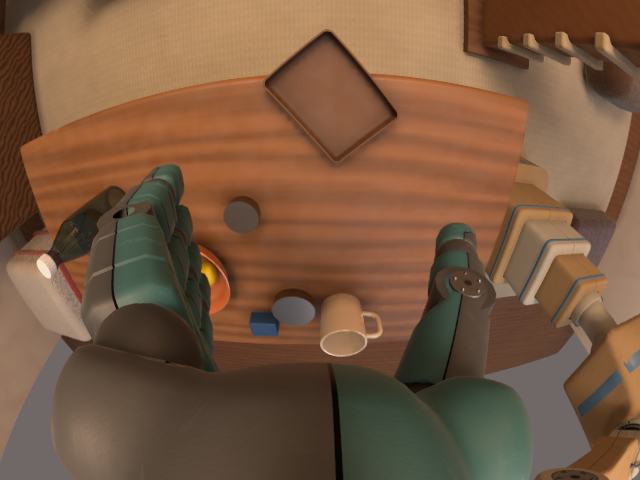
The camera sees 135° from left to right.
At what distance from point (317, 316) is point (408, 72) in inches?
37.81

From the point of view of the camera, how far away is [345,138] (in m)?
0.379

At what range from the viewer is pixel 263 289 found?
0.546 meters

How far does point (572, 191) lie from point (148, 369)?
1.961 meters

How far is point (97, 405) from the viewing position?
24 mm

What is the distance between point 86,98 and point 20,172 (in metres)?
0.581

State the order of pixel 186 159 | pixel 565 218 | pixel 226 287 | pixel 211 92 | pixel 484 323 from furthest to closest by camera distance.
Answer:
pixel 565 218, pixel 226 287, pixel 186 159, pixel 211 92, pixel 484 323

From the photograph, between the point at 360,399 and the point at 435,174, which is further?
the point at 435,174

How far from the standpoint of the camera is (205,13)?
74.3cm

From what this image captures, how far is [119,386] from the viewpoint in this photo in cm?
2.8

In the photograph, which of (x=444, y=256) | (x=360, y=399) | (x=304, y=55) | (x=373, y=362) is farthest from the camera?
(x=373, y=362)

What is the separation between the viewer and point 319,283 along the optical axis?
536mm

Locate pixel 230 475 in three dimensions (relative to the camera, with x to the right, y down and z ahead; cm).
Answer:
(-0.9, 2.3, 1.9)

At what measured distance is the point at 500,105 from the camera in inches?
13.30

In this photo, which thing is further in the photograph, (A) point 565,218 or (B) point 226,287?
(A) point 565,218

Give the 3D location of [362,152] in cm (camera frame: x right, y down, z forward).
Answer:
(6.4, -13.3, 39.4)

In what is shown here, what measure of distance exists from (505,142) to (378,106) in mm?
238

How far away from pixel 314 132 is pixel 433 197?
22.7cm

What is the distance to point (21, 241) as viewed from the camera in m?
1.280

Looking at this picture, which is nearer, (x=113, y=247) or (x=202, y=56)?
(x=113, y=247)

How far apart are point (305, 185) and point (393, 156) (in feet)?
0.479

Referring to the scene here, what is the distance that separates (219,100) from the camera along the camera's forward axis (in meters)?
0.345

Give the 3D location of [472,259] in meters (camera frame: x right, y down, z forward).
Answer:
(0.082, 0.010, 0.130)
